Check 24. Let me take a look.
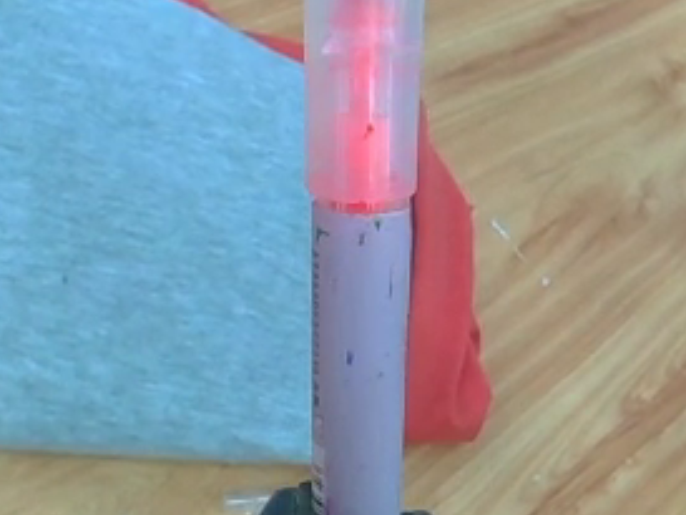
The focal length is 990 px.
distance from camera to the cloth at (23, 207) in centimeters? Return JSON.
{"answer_cm": 33.8}

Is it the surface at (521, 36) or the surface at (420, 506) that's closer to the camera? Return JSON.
{"answer": "surface at (420, 506)"}

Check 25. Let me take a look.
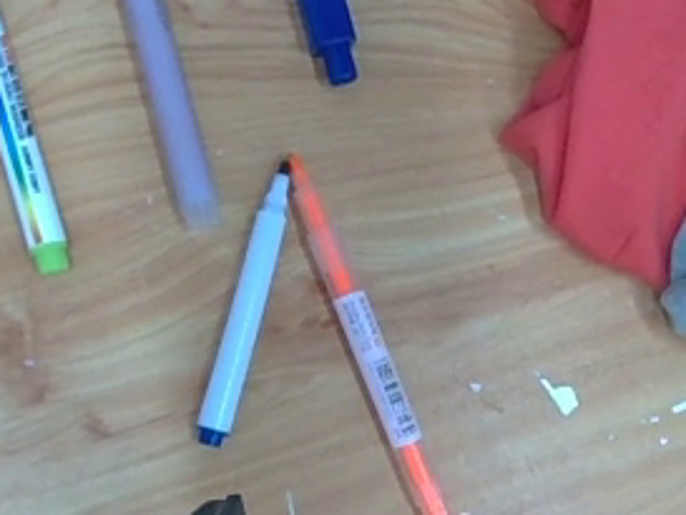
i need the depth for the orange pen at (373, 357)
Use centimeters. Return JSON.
{"answer_cm": 29.3}

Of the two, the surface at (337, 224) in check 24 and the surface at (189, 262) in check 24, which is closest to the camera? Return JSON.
{"answer": "surface at (337, 224) in check 24"}

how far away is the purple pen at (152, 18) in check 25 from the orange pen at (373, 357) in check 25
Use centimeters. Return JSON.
{"answer_cm": 11.7}

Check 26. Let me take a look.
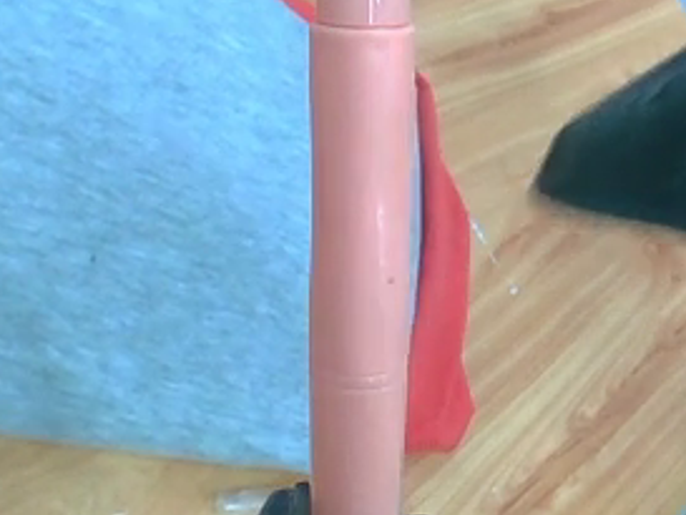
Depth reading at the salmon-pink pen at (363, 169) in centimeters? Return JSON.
{"answer_cm": 10.1}

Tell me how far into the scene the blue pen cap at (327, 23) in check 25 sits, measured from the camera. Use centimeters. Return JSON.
{"answer_cm": 30.2}

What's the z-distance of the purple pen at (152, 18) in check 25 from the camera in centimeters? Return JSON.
{"answer_cm": 29.7}

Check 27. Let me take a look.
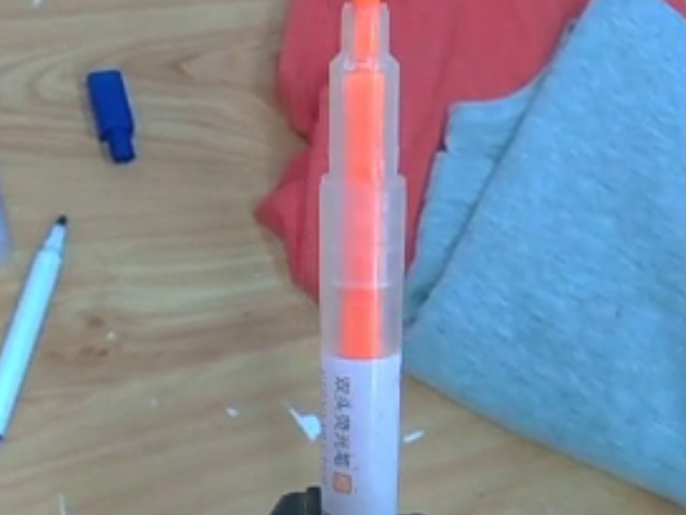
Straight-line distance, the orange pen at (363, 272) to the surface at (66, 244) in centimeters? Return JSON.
{"answer_cm": 26.6}

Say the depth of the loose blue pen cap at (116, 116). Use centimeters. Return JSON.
{"answer_cm": 37.1}

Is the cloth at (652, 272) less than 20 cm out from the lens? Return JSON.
{"answer": false}

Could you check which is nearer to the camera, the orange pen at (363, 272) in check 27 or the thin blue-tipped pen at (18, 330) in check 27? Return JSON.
{"answer": "orange pen"}

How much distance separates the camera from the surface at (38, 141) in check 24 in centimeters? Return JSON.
{"answer_cm": 35.2}

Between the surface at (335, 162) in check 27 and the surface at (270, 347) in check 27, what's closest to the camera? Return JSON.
{"answer": "surface at (335, 162) in check 27"}

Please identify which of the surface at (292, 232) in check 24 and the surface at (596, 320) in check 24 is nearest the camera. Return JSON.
{"answer": "surface at (292, 232) in check 24"}

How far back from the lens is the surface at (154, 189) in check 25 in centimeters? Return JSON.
{"answer_cm": 29.9}

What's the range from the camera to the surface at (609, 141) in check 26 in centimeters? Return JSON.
{"answer_cm": 14.7}

